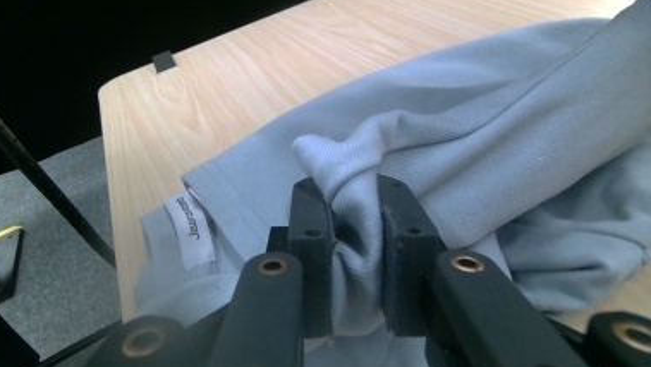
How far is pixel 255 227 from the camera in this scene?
170mm

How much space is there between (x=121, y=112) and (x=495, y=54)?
307mm

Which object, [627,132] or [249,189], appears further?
[249,189]

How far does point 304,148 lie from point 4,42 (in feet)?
4.619

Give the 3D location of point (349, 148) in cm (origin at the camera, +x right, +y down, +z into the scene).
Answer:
(0.7, -1.0, 10.8)

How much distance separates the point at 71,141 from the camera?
130.8 cm

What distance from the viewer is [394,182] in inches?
3.90

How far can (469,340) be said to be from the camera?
0.054 m

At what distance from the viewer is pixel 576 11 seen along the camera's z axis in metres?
0.302

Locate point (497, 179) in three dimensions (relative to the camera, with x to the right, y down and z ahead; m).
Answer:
(0.051, -0.001, 0.113)

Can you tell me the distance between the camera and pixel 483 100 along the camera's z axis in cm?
12.9

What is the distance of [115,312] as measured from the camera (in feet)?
3.195

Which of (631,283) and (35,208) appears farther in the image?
(35,208)

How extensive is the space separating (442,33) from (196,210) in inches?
10.00

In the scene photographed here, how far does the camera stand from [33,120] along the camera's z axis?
1.224m

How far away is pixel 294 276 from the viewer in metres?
0.067

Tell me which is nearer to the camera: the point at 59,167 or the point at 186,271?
the point at 186,271

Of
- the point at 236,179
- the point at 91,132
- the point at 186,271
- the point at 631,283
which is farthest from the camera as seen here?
the point at 91,132

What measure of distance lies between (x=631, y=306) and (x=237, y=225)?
0.148 meters

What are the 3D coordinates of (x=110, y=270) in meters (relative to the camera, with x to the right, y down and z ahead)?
(-0.641, 0.259, 1.087)

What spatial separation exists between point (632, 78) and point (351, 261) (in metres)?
0.095

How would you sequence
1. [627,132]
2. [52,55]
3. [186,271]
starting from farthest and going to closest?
1. [52,55]
2. [186,271]
3. [627,132]

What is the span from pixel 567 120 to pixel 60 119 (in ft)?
5.003
